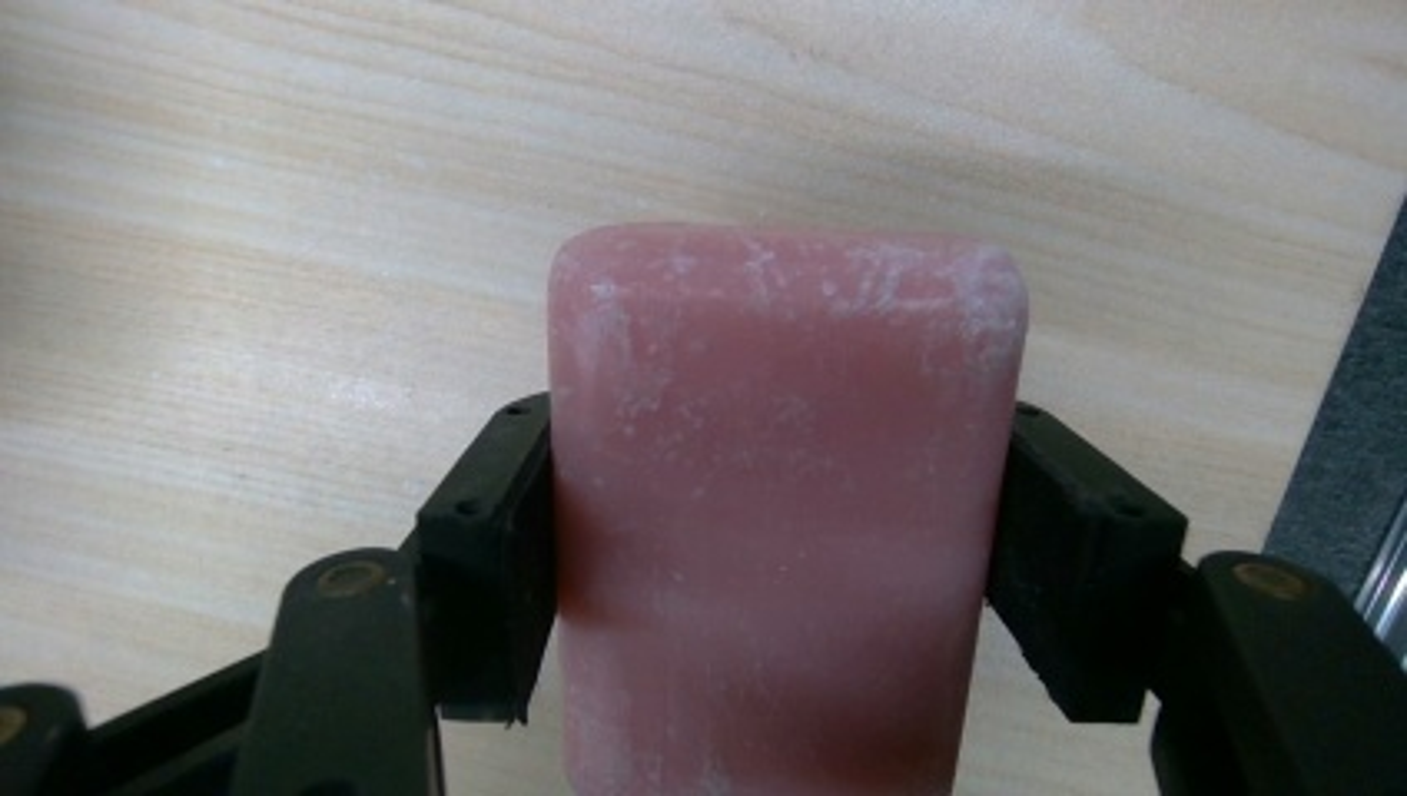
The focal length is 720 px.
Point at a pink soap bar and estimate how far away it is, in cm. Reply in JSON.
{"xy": [784, 363], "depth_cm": 7.4}
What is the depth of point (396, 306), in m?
0.14
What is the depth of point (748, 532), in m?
0.08
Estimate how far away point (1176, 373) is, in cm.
12.5
